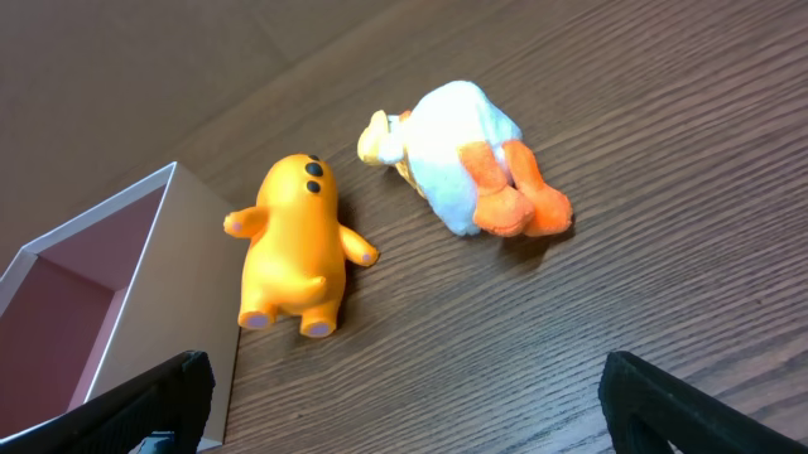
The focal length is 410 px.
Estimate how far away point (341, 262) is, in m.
0.274
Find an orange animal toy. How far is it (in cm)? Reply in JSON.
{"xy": [301, 241], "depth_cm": 25.7}
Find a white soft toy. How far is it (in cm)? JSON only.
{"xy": [456, 150], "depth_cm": 22.5}
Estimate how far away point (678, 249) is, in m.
0.207
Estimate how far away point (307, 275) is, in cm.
24.3
